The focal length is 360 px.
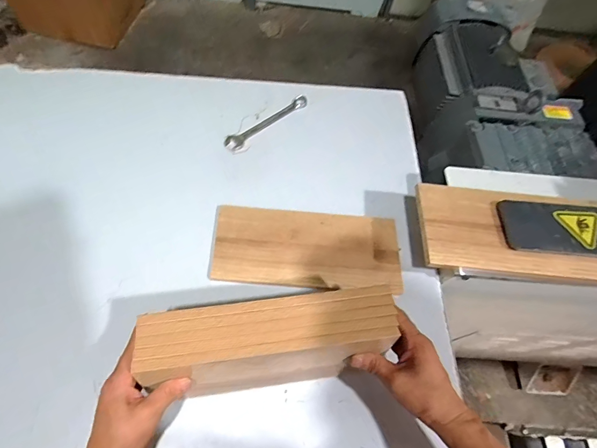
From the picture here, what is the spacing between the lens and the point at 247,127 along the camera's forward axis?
700 mm

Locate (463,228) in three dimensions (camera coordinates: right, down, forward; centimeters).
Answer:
(23.5, 0.7, 54.7)

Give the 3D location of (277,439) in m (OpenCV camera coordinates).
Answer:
(-0.031, 0.287, 0.473)

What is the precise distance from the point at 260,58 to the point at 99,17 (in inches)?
40.44

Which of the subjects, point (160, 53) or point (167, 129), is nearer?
point (167, 129)

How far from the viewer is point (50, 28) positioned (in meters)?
2.016

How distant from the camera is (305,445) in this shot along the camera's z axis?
18.77 inches

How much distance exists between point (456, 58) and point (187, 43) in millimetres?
2062

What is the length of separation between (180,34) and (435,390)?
2617 mm

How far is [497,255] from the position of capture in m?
0.527

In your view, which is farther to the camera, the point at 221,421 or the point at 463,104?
the point at 463,104

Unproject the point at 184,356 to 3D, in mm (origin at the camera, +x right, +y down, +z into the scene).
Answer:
(-126, 145, 378)

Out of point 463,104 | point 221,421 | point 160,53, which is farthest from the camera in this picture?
point 160,53

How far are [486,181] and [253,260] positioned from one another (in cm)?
40.4

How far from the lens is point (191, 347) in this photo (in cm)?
38.4

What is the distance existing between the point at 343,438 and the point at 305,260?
0.822 feet

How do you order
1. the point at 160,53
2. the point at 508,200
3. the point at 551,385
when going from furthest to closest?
the point at 160,53, the point at 551,385, the point at 508,200

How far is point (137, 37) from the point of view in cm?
226.9

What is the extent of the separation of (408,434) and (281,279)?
0.304 metres

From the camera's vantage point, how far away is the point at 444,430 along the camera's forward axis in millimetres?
399

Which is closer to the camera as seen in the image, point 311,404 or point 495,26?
point 311,404

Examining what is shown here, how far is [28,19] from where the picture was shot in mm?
2028

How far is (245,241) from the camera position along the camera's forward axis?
0.581 m
